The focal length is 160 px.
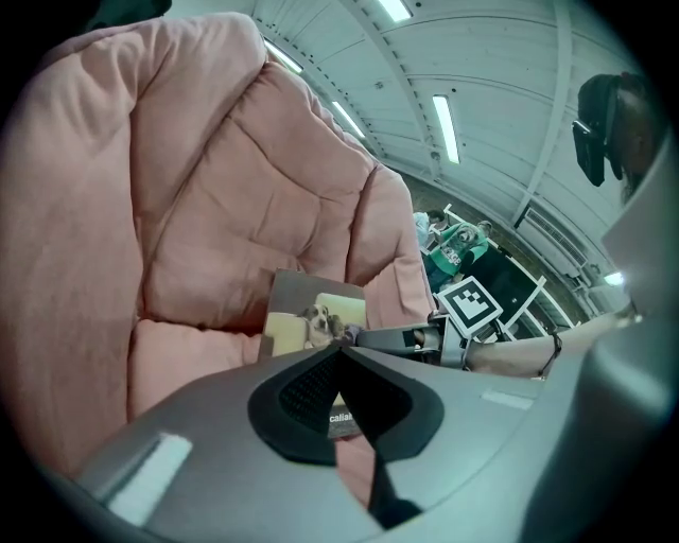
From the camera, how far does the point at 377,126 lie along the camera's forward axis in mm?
3232

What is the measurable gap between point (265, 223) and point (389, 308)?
0.927 ft

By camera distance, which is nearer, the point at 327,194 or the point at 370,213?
the point at 327,194

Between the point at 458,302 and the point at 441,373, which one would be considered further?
the point at 458,302

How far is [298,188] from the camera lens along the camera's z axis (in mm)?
281

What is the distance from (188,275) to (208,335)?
0.078m

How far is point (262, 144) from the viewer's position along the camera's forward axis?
0.679ft

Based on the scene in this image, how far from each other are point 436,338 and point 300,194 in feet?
1.060

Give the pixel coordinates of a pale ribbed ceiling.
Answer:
(498,95)

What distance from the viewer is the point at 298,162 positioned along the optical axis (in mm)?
258

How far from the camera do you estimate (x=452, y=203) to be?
3.031 meters

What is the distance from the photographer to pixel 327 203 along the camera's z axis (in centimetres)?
33.4

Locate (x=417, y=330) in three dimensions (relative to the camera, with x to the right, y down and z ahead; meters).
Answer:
(0.103, 0.080, 0.189)

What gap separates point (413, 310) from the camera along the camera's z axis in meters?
0.300

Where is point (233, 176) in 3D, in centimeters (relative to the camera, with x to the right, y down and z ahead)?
(-15.0, -13.4, 18.9)

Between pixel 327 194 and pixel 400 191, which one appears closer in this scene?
pixel 327 194

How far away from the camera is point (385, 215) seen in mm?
390

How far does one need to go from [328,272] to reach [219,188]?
0.803ft
